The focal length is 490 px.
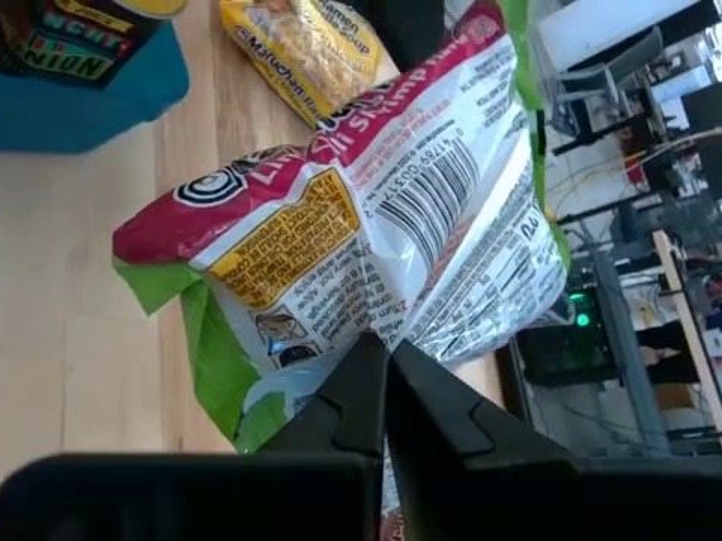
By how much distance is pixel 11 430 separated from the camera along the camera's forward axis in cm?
18.0

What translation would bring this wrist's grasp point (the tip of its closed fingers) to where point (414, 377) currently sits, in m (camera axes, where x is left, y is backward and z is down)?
(-0.003, 0.027, -0.001)

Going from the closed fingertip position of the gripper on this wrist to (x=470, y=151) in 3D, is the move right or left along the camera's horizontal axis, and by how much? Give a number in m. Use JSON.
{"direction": "right", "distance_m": 0.021}

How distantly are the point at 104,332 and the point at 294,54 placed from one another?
22.7 centimetres

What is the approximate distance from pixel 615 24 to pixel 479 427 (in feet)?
16.32

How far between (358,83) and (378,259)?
310 millimetres

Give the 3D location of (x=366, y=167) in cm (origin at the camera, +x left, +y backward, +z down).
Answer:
(-0.1, -11.0, -2.3)

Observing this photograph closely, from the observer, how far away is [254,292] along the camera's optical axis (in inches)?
3.95

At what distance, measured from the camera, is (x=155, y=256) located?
97 mm

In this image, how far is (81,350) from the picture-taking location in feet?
0.69

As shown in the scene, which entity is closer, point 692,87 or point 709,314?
point 709,314

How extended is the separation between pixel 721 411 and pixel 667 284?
0.76 metres

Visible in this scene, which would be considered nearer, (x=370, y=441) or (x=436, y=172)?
(x=370, y=441)

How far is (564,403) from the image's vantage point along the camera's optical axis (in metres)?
3.37

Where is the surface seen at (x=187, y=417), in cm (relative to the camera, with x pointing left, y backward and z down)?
(8.7, -24.0, 7.4)

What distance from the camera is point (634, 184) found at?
3.58m

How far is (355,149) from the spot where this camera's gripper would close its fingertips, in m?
0.05

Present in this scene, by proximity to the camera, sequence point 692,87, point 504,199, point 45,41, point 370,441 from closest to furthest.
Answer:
1. point 370,441
2. point 504,199
3. point 45,41
4. point 692,87

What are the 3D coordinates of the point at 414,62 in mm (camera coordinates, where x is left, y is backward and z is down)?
(-20, -183, -78)

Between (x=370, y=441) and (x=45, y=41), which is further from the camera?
(x=45, y=41)

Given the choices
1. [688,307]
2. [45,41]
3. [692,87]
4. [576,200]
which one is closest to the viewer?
[45,41]

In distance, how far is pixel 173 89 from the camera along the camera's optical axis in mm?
209

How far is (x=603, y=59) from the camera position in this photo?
4.18m

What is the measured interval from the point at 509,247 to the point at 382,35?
110 millimetres

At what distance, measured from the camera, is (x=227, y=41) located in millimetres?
344

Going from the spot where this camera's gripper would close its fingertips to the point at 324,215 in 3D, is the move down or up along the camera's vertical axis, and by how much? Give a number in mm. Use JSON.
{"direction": "up", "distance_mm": 31}

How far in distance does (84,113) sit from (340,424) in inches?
7.24
